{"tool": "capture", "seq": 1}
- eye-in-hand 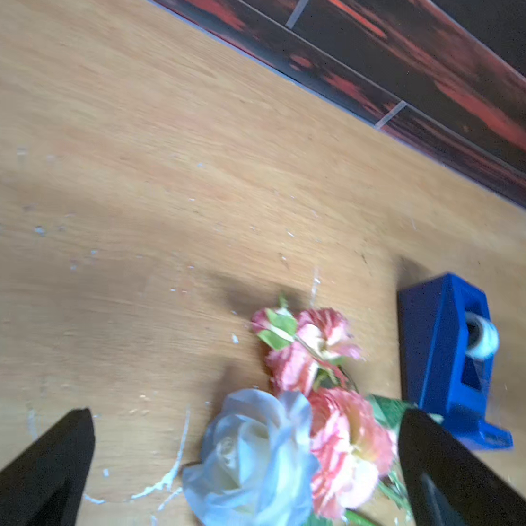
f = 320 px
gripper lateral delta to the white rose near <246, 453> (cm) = right by 0.5
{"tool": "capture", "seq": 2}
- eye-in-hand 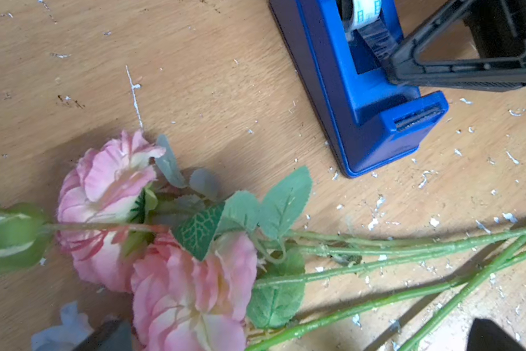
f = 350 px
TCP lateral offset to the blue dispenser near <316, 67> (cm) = right by 1.7
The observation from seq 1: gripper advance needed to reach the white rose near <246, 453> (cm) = 5.2
